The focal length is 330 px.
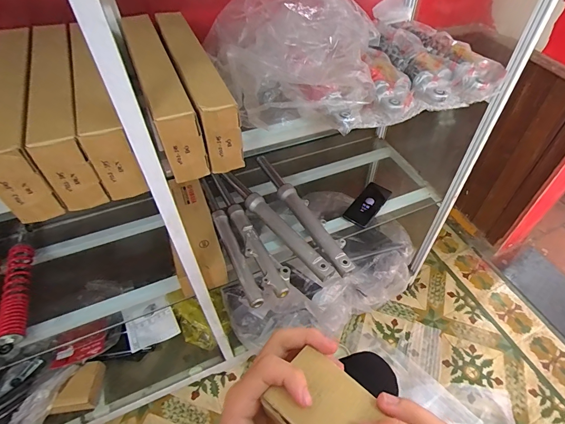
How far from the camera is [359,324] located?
1.20m

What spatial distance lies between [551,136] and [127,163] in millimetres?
1164

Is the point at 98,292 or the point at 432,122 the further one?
the point at 432,122

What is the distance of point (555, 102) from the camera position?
3.064 ft

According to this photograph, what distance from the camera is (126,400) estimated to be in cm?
100.2

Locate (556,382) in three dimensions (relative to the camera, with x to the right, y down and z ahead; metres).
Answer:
(0.912, 0.567, 1.033)

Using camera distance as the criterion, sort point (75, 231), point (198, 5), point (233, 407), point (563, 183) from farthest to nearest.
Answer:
point (563, 183)
point (75, 231)
point (198, 5)
point (233, 407)

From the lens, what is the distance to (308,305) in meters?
0.98

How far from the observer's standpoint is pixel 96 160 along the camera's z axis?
451mm

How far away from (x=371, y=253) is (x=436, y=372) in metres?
0.47

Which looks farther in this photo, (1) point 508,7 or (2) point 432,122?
(2) point 432,122

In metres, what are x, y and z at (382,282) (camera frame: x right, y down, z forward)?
(0.325, 0.229, 1.055)

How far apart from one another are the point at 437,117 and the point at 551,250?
0.86m

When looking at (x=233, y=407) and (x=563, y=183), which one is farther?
(x=563, y=183)

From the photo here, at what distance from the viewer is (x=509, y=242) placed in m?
1.31

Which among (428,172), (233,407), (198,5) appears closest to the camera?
(233,407)

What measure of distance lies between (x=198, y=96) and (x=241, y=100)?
0.17 metres

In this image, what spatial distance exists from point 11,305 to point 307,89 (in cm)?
76.6

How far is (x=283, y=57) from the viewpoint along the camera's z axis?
24.48 inches

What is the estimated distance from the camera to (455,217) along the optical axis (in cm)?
144.8

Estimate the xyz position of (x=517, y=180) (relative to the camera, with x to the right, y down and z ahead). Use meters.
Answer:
(0.834, -0.113, 1.116)

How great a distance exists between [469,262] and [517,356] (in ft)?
1.27

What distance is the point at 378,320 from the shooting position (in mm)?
1211
